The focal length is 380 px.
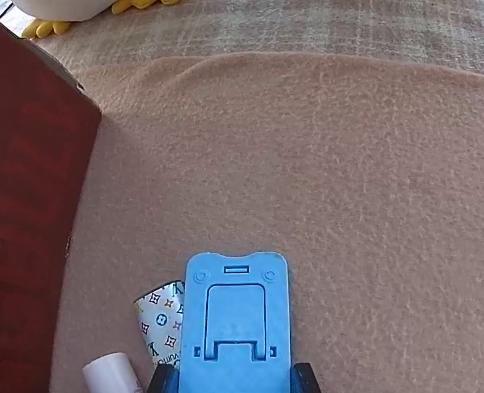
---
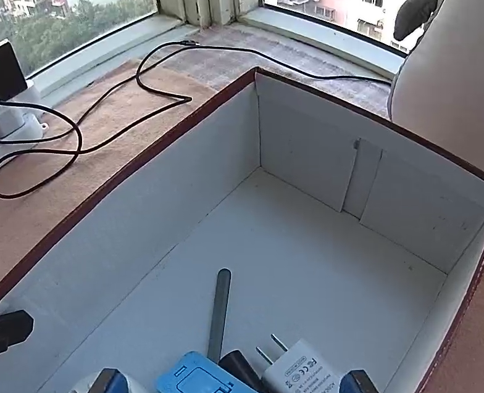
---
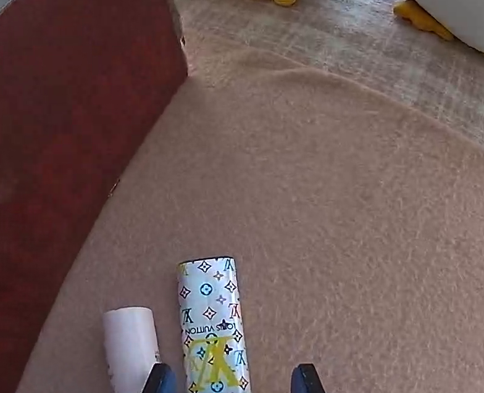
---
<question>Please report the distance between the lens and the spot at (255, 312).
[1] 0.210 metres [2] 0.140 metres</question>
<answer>[2]</answer>
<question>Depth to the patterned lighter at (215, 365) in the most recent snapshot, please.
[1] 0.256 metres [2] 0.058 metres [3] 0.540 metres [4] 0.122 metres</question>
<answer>[4]</answer>
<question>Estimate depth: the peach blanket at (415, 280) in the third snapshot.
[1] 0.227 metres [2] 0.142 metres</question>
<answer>[2]</answer>
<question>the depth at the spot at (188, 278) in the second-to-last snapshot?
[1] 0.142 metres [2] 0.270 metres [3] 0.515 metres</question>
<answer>[2]</answer>
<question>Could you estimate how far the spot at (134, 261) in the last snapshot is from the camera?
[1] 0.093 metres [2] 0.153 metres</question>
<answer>[2]</answer>
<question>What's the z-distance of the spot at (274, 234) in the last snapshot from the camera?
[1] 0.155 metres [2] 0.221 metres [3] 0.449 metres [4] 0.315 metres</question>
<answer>[1]</answer>
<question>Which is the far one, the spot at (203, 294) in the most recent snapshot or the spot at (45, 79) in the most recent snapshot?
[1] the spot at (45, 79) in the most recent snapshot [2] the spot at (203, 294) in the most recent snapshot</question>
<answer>[2]</answer>
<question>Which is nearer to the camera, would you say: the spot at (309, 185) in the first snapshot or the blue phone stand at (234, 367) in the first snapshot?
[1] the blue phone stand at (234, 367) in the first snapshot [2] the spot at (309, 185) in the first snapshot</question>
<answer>[1]</answer>
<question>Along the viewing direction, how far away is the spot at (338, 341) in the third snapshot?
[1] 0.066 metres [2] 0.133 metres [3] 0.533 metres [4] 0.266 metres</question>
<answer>[2]</answer>
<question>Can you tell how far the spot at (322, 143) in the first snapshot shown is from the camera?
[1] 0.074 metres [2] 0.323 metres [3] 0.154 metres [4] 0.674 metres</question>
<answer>[3]</answer>
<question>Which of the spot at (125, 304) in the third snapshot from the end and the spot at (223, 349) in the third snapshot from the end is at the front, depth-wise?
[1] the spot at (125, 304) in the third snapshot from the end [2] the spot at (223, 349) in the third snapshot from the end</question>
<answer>[2]</answer>
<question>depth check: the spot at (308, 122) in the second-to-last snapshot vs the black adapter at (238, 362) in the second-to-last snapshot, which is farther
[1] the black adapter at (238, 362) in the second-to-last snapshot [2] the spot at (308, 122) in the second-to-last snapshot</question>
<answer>[2]</answer>
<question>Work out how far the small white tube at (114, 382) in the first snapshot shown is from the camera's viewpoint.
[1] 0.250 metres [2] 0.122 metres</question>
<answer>[2]</answer>
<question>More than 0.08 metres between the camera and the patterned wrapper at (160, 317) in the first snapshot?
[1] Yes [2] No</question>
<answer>[1]</answer>
